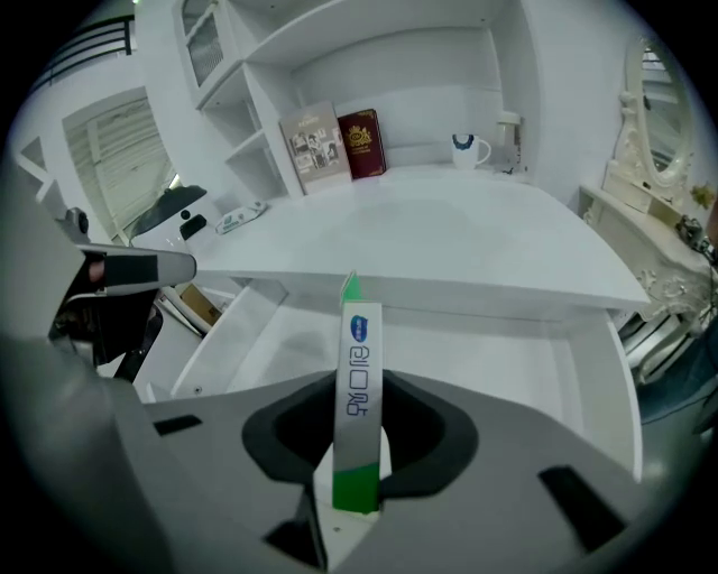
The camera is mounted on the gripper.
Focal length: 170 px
What's the z-distance of the spot @ (359, 381) from the camera (cm)? No need to be exact. Use a full sentence.
=> The camera depth at the spot @ (359, 381) is 9 cm.
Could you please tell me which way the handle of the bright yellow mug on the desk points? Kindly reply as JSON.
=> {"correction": "The mug on the desk is mostly white with a dark blue design, not bright yellow.", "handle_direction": "right"}
Could you estimate how far pixel (414, 230) is from the camera (cm)? No need to be exact. Use a full sentence.
=> The range from the camera to pixel (414, 230) is 20 cm.
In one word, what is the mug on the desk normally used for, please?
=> Drinking
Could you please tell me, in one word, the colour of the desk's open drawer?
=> White
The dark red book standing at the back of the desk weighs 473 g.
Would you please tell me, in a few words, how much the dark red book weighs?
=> It weighs 473 g.
Okay, pixel (415, 153) versus pixel (468, 194): which one's closer to the camera? Use a full sentence.
=> Looking at pixel (415, 153) and pixel (468, 194), what sits nearer the lens is pixel (468, 194).
